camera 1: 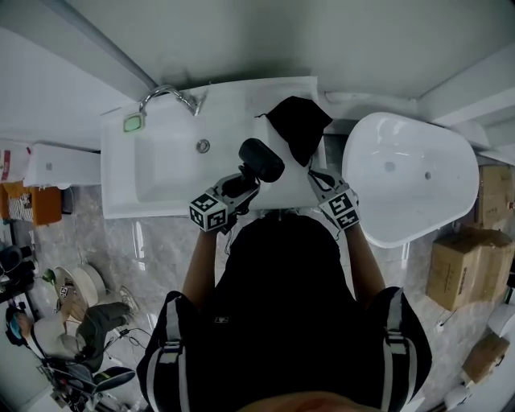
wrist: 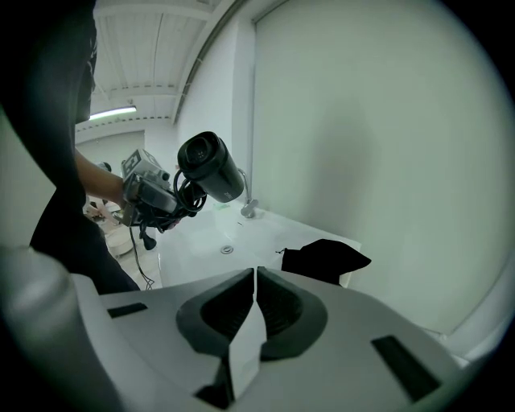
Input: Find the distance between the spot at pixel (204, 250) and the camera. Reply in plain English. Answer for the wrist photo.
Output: The camera is 58.1 cm from the spot at pixel (204, 250).
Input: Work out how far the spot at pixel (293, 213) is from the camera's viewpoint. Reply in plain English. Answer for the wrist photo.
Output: Approximately 66.2 cm.
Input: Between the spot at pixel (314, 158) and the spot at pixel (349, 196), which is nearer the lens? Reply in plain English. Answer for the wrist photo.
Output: It's the spot at pixel (349, 196).
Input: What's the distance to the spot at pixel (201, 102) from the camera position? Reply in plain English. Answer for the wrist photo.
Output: The camera is 109.4 cm from the spot at pixel (201, 102).
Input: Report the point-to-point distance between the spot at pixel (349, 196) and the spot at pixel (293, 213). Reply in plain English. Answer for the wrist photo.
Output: Best guess: 30.1 cm.
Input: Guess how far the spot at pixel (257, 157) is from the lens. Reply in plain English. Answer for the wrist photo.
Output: The camera is 79.9 cm from the spot at pixel (257, 157).
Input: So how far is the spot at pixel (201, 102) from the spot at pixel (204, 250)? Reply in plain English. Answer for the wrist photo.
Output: Straight line: 157.9 cm.
